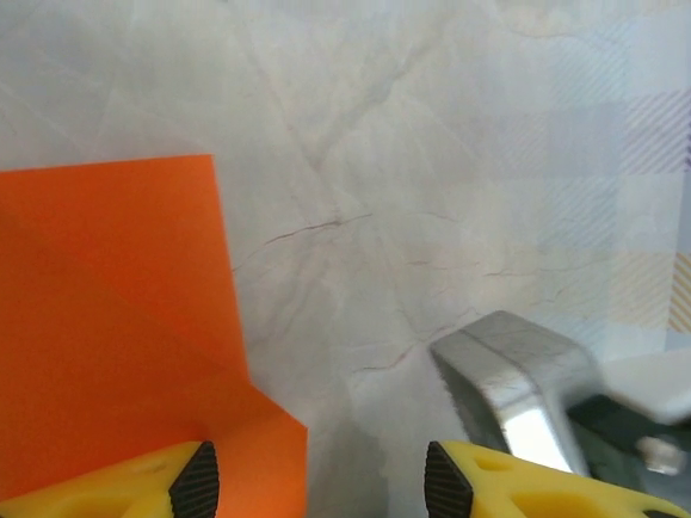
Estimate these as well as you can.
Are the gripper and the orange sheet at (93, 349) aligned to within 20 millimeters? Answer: Nope.
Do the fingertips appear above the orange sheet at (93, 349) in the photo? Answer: Nope.
